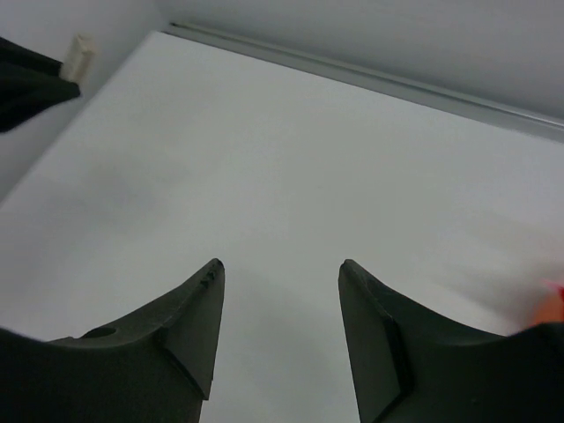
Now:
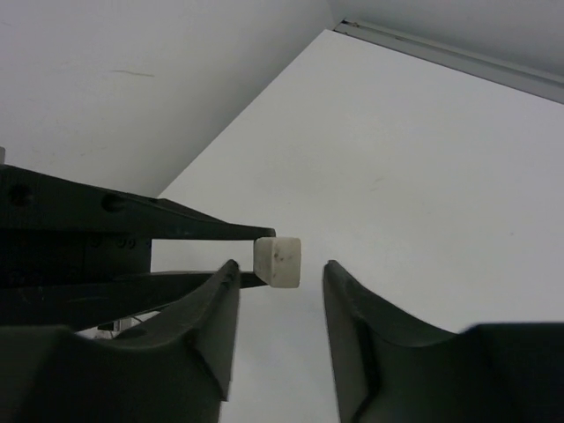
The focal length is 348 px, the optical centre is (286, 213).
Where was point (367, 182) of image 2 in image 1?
[204, 166]
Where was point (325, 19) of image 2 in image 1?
[154, 21]
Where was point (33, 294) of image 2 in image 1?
moved
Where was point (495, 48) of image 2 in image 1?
[296, 43]
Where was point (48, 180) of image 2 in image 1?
moved
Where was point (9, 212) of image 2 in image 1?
moved
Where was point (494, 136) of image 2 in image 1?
[301, 113]
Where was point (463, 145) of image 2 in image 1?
[278, 123]
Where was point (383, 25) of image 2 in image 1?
[208, 27]
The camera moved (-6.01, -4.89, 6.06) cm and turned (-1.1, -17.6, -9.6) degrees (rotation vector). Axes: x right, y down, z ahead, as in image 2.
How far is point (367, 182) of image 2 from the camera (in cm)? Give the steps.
In image 1: (204, 166)
Lens distortion: small
Corrected for the turn = (204, 166) rotated by (1.1, 17.6, 9.6) degrees = (321, 156)
Parallax in x = 321 - 367 = -46 px
Pixels from centre = 321 - 286 = 35 px
Depth = (focal length × move right - pixels from centre × move ahead) / parallax = (348 × (-6.01) - 35 × 6.06) / (-46) = (-2091.48 - 212.1) / (-46) = -2303.58 / (-46) = 50.1 cm
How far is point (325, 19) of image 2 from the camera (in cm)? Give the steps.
In image 1: (154, 21)
Lens distortion: small
Corrected for the turn = (154, 21) rotated by (1.1, 17.6, 9.6) degrees = (298, 12)
Parallax in x = 298 - 325 = -27 px
Pixels from centre = 298 - 286 = 12 px
Depth = (focal length × move right - pixels from centre × move ahead) / parallax = (348 × (-6.01) - 12 × 6.06) / (-27) = (-2091.48 - 72.72) / (-27) = -2164.2 / (-27) = 80.2 cm
